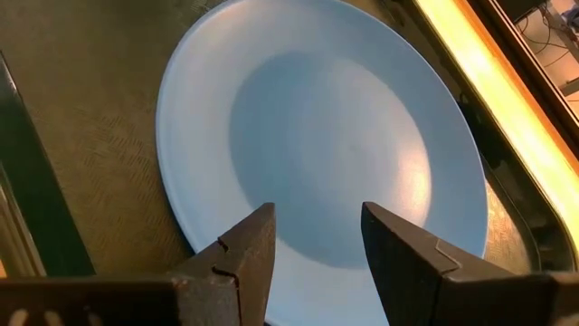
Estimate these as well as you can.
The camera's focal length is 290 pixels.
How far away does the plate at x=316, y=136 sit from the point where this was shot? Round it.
20 centimetres.
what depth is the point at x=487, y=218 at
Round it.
22 centimetres.
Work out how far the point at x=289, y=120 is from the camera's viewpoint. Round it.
19 centimetres.
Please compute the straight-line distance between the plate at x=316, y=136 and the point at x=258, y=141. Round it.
4 centimetres.
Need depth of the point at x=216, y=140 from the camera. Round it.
16 centimetres.
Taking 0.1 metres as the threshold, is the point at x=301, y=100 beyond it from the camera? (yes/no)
Yes.
